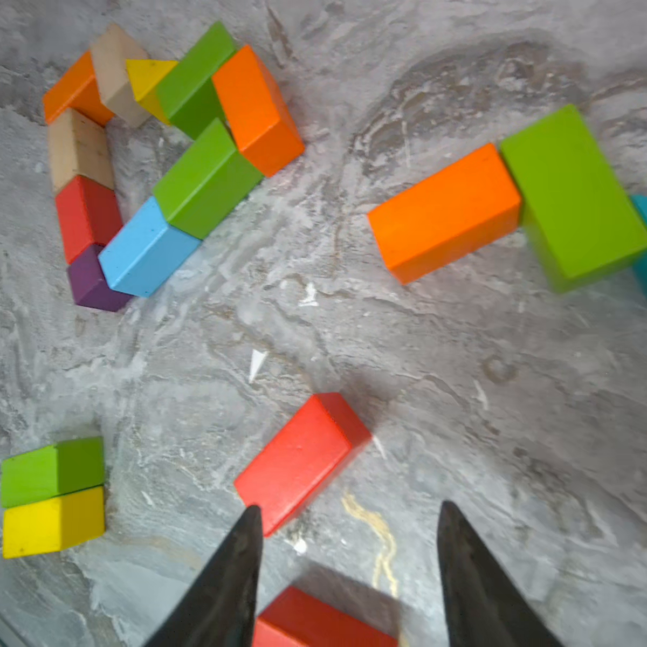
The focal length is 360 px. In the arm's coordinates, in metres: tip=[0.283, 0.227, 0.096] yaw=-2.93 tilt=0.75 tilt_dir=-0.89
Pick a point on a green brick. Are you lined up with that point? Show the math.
Green brick: pixel (48, 473)
Spot straight below the gripper: (424, 468)
Gap right in the picture ≈ -0.230 m
Gap up in the picture ≈ -0.016 m
Picture right, in the arm's axes = (cos(yaw), sin(yaw)) = (cos(-2.93), sin(-2.93)) = (-0.978, -0.210)
Picture up, in the arm's axes = (-sin(yaw), cos(yaw)) = (0.210, -0.978)
Move = gap right × picture right + gap up × picture up = -0.230 × (-0.978, -0.210) + (-0.016) × (0.210, -0.978) = (0.222, 0.064) m
Target = tip + move = (0.283, 0.227) + (0.222, 0.064) = (0.505, 0.291) m
Length of the move = √(0.222² + 0.064²) = 0.231 m
Lined up (within 0.02 m)? 0.231 ≥ 0.02, so no
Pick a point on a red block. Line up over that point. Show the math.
Red block: pixel (321, 439)
Spot straight below the gripper: (424, 468)
Gap right in the picture ≈ -0.038 m
Gap up in the picture ≈ 0.013 m
Picture right, in the arm's axes = (cos(yaw), sin(yaw)) = (cos(-2.93), sin(-2.93)) = (-0.978, -0.210)
Picture up, in the arm's axes = (-sin(yaw), cos(yaw)) = (0.210, -0.978)
Move = gap right × picture right + gap up × picture up = -0.038 × (-0.978, -0.210) + 0.013 × (0.210, -0.978) = (0.040, -0.005) m
Target = tip + move = (0.283, 0.227) + (0.040, -0.005) = (0.323, 0.222) m
Length of the move = √(0.040² + (-0.005)²) = 0.040 m
Lined up before the move (within 0.02 m)? 0.040 ≥ 0.02, so no
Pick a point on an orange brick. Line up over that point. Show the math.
Orange brick: pixel (454, 212)
Spot straight below the gripper: (424, 468)
Gap right in the picture ≈ 0.023 m
Gap up in the picture ≈ 0.102 m
Picture right, in the arm's axes = (cos(yaw), sin(yaw)) = (cos(-2.93), sin(-2.93)) = (-0.978, -0.210)
Picture up, in the arm's axes = (-sin(yaw), cos(yaw)) = (0.210, -0.978)
Move = gap right × picture right + gap up × picture up = 0.023 × (-0.978, -0.210) + 0.102 × (0.210, -0.978) = (-0.001, -0.105) m
Target = tip + move = (0.283, 0.227) + (-0.001, -0.105) = (0.282, 0.122) m
Length of the move = √((-0.001)² + (-0.105)²) = 0.105 m
Lined up before the move (within 0.02 m)? 0.105 ≥ 0.02, so no
